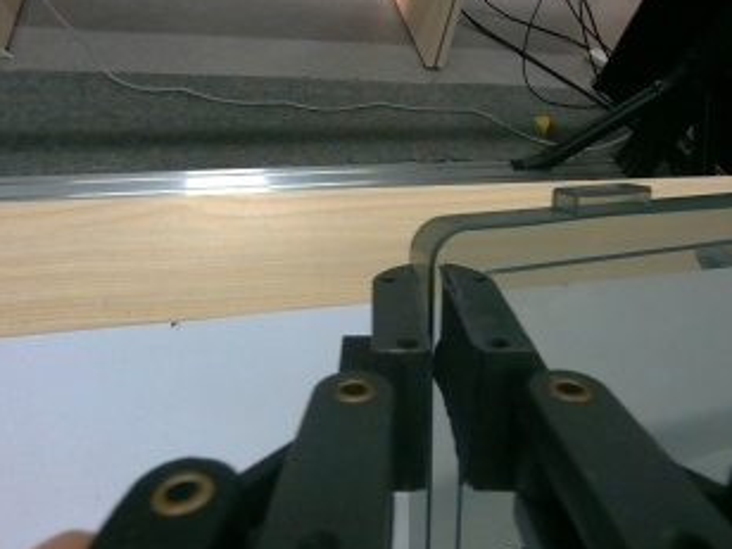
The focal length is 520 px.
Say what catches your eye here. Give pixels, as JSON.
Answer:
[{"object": "metal rail", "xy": [179, 181]}, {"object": "lid", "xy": [695, 345]}]

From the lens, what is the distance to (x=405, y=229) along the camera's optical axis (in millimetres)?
311

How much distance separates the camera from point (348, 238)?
0.30 metres

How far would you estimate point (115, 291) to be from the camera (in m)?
0.26

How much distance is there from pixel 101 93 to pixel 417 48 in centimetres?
90.0

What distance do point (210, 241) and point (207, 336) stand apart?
0.236 feet

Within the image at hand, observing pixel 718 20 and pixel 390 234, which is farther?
pixel 718 20

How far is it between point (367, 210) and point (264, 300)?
0.09 meters

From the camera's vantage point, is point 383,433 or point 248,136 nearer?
point 383,433

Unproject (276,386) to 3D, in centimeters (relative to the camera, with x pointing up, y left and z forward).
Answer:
(-4.7, 3.8, 22.1)

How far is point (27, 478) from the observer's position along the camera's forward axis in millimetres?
186

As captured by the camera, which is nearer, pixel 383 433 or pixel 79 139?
pixel 383 433

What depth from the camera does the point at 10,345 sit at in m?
0.21

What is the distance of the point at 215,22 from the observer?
4.848ft

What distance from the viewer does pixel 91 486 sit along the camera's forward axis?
0.19m

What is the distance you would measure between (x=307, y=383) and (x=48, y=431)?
3.86 inches

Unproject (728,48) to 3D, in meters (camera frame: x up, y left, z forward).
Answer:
(0.481, -0.771, 1.055)

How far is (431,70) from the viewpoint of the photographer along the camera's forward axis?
152.4 centimetres
